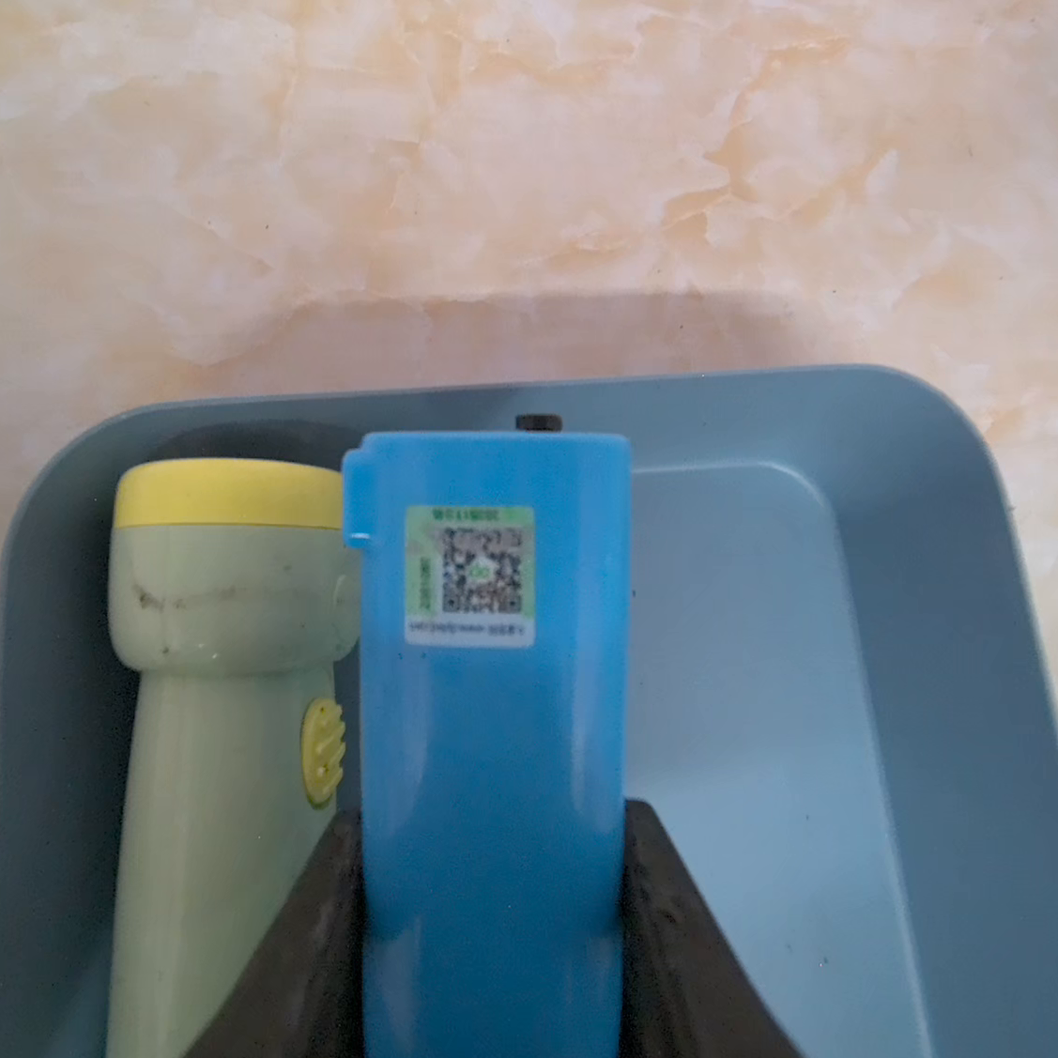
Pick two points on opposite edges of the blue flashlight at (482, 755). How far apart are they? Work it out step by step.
True size: about 3.0 cm
Edge pixels: (360, 755), (625, 755)
Size in pixels = 625 - 360 = 265 px
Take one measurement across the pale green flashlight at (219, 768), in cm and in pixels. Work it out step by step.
True size: about 3.3 cm
Edge pixels: (128, 768), (342, 769)
Size in pixels = sqrt((342 - 128)^2 + (769 - 768)^2) = 214 px
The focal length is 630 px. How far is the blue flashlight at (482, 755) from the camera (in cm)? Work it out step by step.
Distance = focal length * true size / size in pixels = 630 * 3.0 / 265 = 7.1 cm
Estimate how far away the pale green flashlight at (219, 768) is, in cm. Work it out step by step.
Distance = focal length * true size / size in pixels = 630 * 3.3 / 214 = 9.7 cm
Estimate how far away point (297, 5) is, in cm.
16.5
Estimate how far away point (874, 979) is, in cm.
13.6
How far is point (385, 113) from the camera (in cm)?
16.2
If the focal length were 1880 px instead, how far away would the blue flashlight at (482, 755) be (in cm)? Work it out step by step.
Distance = focal length * true size / size in pixels = 1880 * 3.0 / 265 = 21.3 cm
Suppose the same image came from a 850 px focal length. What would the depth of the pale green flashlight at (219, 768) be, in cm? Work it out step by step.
Distance = focal length * true size / size in pixels = 850 * 3.3 / 214 = 13.1 cm
